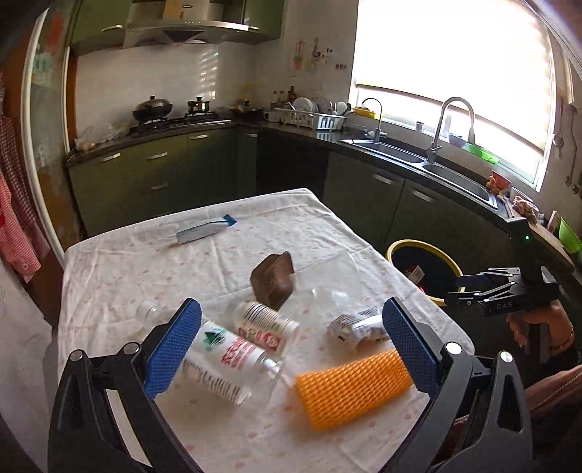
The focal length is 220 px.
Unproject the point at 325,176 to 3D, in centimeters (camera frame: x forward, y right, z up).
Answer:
(108.5, 18.4, 31.8)

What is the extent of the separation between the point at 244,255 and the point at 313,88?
1657 mm

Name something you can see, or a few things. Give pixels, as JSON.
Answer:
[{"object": "orange net sleeve", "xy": [351, 387]}]

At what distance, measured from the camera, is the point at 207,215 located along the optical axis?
444 mm

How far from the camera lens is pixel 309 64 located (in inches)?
54.85

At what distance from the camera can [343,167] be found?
38.66 inches

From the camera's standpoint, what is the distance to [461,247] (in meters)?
0.671

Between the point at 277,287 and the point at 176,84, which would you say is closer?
the point at 277,287

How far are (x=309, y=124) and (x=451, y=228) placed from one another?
105.8cm

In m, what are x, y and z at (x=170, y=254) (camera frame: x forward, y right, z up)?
(0.365, -0.214, -0.026)

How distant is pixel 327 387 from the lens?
0.188m

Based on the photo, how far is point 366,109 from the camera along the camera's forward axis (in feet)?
4.150

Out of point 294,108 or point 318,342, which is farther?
point 294,108

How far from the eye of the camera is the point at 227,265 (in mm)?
360

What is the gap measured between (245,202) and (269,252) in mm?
161

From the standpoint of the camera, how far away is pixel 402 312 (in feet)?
0.298

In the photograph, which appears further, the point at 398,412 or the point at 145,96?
the point at 145,96

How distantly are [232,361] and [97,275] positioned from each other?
31.6 centimetres
